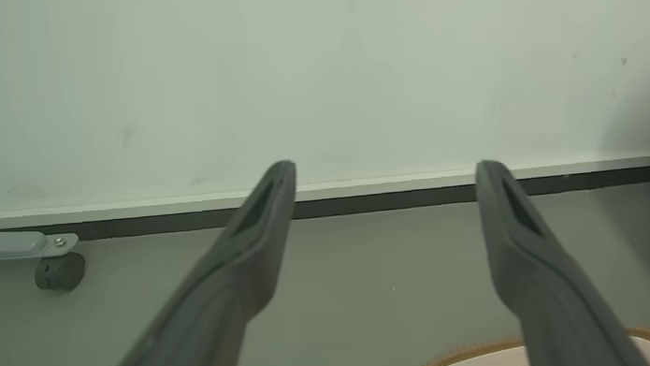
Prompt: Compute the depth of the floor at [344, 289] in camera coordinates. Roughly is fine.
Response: It's roughly 669mm from the lens.

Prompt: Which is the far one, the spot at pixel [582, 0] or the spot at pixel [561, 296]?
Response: The spot at pixel [582, 0], it's more distant.

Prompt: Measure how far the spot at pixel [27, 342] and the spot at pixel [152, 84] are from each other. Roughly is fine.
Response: Estimated: 381mm.

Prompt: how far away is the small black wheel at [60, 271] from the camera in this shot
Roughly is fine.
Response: Roughly 676mm.

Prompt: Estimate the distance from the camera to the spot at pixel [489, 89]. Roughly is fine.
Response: 650mm or so.

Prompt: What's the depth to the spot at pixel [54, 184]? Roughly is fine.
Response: The depth is 728mm.

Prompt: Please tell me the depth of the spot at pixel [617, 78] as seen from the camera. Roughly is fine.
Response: I'd estimate 642mm.

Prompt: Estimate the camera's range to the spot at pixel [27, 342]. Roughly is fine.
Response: The camera is 645mm from the spot at pixel [27, 342].

